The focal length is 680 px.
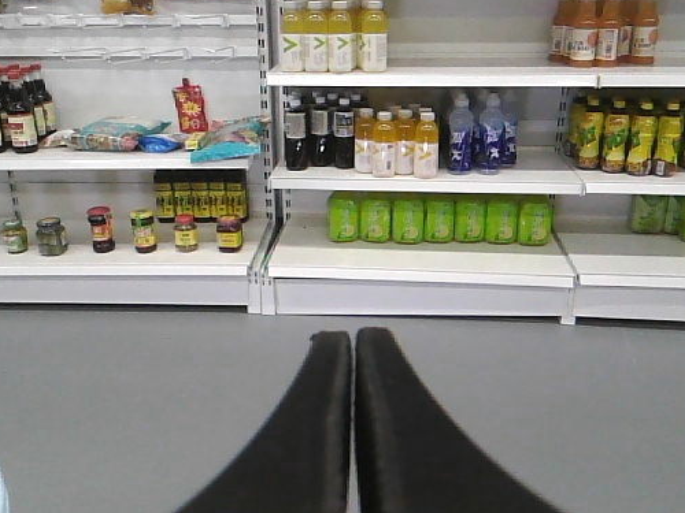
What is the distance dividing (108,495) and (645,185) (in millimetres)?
1544

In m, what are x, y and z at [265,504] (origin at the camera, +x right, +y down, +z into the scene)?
(-0.008, 0.024, 0.069)

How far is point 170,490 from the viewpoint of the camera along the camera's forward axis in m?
1.437

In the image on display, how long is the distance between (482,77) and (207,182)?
937 mm

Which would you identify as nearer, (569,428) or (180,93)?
(569,428)

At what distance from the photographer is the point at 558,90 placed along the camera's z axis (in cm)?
207.7

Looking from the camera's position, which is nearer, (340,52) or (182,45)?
(340,52)

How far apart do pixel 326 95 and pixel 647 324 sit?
1.153 m

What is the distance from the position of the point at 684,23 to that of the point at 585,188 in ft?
2.026

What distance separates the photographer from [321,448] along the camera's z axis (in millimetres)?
81

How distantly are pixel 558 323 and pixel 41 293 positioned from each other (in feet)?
5.060

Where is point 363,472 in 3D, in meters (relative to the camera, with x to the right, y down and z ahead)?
(0.003, 0.031, 0.099)

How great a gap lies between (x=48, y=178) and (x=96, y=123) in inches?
13.64

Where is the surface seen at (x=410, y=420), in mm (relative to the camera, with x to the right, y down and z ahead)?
(9, 21, 88)

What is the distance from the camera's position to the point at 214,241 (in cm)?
216.9

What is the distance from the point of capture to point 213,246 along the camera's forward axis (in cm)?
213.2

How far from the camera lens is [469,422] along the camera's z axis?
1616 millimetres

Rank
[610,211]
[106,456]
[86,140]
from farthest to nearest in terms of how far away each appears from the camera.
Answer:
1. [610,211]
2. [86,140]
3. [106,456]

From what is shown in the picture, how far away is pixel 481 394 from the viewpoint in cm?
170.9

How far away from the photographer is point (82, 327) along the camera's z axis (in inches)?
79.06

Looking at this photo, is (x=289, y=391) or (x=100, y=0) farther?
(x=100, y=0)

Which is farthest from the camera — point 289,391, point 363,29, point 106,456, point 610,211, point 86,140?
point 610,211

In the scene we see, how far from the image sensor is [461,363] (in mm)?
1828
